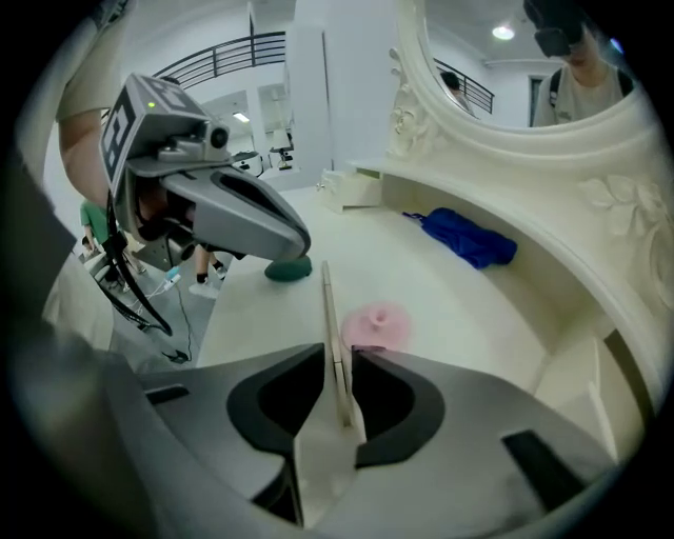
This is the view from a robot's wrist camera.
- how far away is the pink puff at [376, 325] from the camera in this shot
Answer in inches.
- roughly 4.9 in
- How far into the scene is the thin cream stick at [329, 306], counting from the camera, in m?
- roughly 0.140 m
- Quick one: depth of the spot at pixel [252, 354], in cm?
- roughly 11.0 cm
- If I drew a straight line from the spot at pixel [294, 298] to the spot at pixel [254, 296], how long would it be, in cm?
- roughly 4.5 cm
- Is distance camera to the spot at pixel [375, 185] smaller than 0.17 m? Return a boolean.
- false
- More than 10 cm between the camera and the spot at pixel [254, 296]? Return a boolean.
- true
